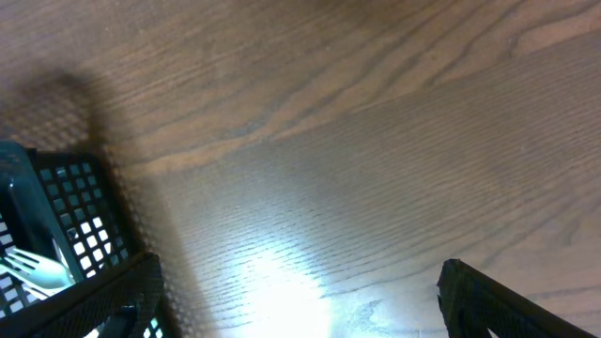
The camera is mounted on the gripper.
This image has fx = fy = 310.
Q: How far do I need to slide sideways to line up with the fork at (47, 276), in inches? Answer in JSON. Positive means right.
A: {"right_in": -9.4}
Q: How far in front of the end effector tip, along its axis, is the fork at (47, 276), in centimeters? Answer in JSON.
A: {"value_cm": 14.3}
